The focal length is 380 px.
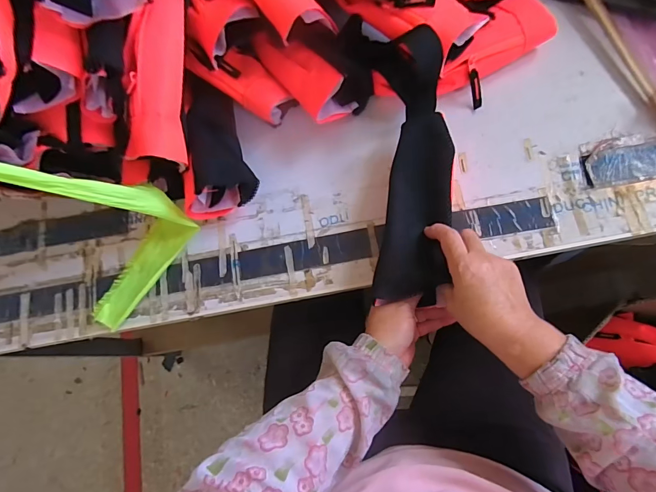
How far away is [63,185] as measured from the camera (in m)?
0.408

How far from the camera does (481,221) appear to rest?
0.447 meters

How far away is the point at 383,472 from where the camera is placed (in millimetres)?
357

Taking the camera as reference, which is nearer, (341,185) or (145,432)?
(341,185)

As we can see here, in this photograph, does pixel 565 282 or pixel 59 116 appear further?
pixel 565 282

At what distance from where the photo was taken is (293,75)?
1.629 feet

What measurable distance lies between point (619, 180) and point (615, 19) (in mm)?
207

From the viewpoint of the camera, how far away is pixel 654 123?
42.7cm

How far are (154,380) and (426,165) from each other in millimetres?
1226

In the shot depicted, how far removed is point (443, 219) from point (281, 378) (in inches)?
12.07

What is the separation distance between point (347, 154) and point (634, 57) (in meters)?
0.374

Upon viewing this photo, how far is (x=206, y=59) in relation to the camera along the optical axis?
19.40 inches

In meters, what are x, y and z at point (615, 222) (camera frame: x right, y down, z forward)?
(0.338, -0.028, 0.411)

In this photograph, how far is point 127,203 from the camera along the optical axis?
0.455 m

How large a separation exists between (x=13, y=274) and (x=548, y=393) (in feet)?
2.247

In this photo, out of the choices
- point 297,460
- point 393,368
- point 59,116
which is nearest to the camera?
point 297,460

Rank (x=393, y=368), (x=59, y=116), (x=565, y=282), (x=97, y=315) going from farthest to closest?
1. (x=565, y=282)
2. (x=97, y=315)
3. (x=59, y=116)
4. (x=393, y=368)

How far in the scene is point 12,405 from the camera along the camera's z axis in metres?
1.312

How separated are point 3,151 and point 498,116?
1.787 ft

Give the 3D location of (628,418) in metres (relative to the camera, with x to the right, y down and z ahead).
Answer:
(0.231, 0.132, 0.256)

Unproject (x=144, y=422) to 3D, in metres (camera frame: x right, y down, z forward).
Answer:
(-0.576, 0.566, 1.237)

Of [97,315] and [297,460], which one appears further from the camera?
[97,315]

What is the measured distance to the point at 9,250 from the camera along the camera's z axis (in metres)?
0.585
